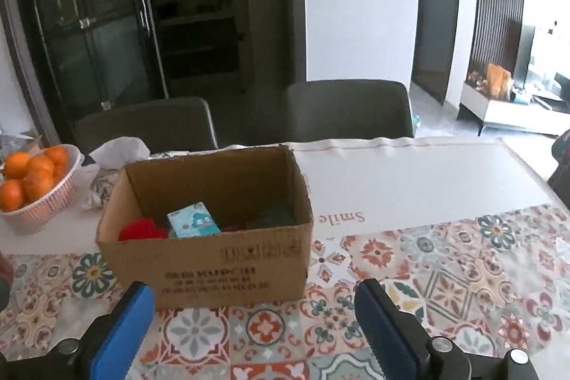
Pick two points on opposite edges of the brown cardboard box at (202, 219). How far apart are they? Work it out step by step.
Physical size ≈ 20.2 cm
Edge pixels: (197, 155), (211, 306)
Apparent size = √((211 − 197)² + (306 − 155)²) = 152 px
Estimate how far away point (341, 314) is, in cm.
36.4
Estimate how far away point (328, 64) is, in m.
1.335
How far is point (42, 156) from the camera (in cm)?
54.6
